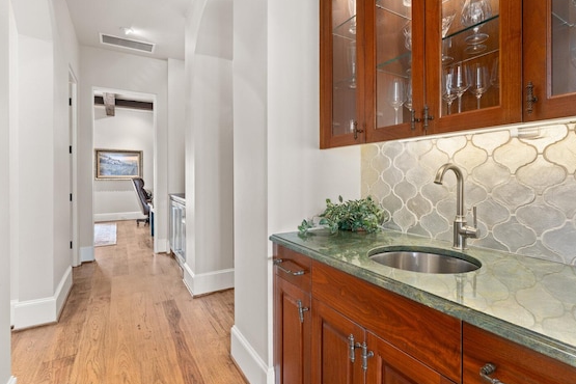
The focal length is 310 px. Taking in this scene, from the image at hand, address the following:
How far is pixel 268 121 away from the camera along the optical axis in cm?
169

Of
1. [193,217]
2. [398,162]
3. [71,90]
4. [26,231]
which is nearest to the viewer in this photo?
[398,162]

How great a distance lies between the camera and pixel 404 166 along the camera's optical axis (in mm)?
1661

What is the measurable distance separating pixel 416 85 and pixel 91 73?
5.08 metres

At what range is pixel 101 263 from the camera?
4.62 metres

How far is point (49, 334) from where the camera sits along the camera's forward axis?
2.62 m

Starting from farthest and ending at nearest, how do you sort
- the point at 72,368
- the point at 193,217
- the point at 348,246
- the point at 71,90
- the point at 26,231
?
the point at 71,90 → the point at 193,217 → the point at 26,231 → the point at 72,368 → the point at 348,246

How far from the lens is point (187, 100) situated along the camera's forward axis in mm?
3686

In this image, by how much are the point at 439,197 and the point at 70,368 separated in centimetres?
254

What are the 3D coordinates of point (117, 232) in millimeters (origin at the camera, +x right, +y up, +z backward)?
(-3756, -897, -7080)

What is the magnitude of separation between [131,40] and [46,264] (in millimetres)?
3300

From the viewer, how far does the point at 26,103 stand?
2.73 meters

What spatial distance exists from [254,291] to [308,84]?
4.20ft

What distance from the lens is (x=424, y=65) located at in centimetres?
118

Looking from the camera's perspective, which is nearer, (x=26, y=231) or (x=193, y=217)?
(x=26, y=231)

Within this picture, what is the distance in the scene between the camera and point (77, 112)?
431 cm

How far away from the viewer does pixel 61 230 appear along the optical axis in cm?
324

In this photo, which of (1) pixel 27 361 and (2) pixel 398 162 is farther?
(1) pixel 27 361

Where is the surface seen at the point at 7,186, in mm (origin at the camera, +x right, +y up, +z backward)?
(-1435, 33, -1656)

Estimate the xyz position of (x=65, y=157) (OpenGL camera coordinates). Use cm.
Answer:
(-237, 38, -342)

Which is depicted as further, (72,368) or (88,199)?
(88,199)

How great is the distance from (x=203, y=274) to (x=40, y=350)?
1391mm

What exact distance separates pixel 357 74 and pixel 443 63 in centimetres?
46
